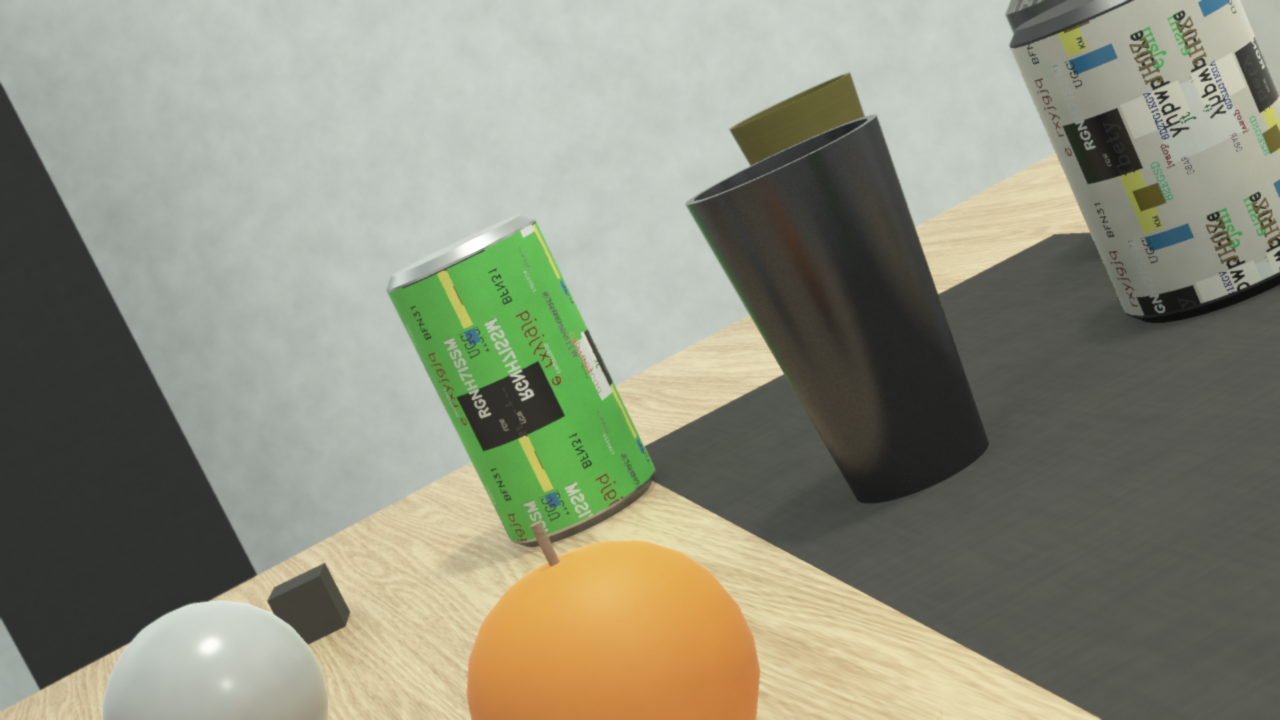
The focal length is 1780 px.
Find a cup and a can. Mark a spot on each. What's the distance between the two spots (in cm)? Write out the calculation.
Cup: pixel (848, 307), depth ≈ 53.2 cm
Can: pixel (523, 381), depth ≈ 69.1 cm
Gap in the image plane ≈ 11.0 cm
Depth gap = 69.1 - 53.2 = 15.9 cm
Total distance = √(gap in the image plane² + depth gap²) = √(11.0² + 15.9²) = 19.3 cm
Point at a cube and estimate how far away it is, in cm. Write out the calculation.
Pixel: (310, 604)
Opposite edges: (294, 577), (323, 636)
Size in the image = √((323 - 294)² + (636 - 577)²) = 66 px
Actual size ≈ 2.7 cm
Depth = focal length × actual size / size in the image = 1780 × 2.7 / 66 = 72.8 cm
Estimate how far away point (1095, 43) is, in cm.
57.3
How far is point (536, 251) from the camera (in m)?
0.70
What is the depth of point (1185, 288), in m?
0.59
